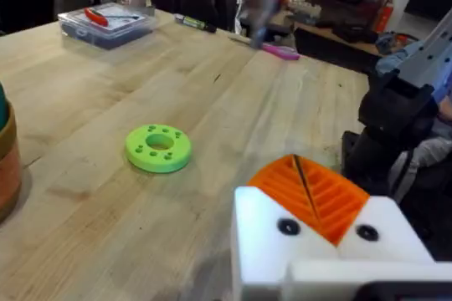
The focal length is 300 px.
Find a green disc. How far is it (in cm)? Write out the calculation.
Position in the image: (158, 143)
Opposite edges: (125, 148), (191, 148)
Span in pixels = 191 - 125 = 66 px
True span ≈ 8.6 cm
Depth = focal length * true span / span in pixels = 300 * 8.6 / 66 = 39.1 cm
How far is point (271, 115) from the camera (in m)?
0.587
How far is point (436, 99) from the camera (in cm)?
38.3
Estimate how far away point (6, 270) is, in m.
0.266
